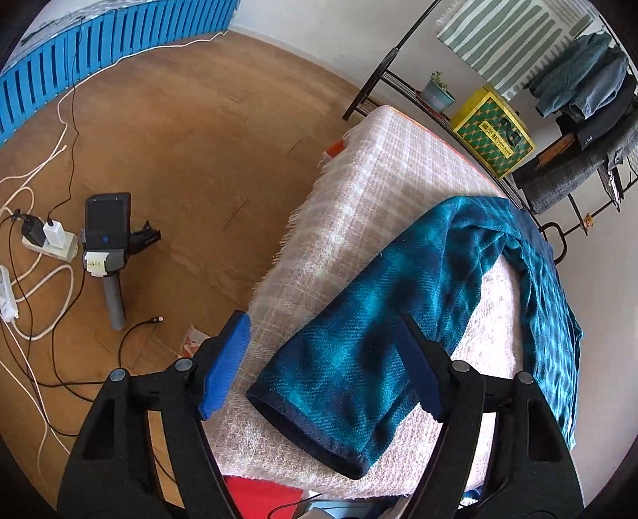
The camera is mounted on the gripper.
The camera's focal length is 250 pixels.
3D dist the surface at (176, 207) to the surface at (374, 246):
43.8 centimetres
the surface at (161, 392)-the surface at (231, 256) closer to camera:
the surface at (161, 392)
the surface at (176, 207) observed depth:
46.2 centimetres
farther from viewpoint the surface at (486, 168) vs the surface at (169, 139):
the surface at (486, 168)
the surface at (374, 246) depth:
22.9 centimetres
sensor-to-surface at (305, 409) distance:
12.3 centimetres
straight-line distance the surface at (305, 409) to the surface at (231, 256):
39.2 centimetres
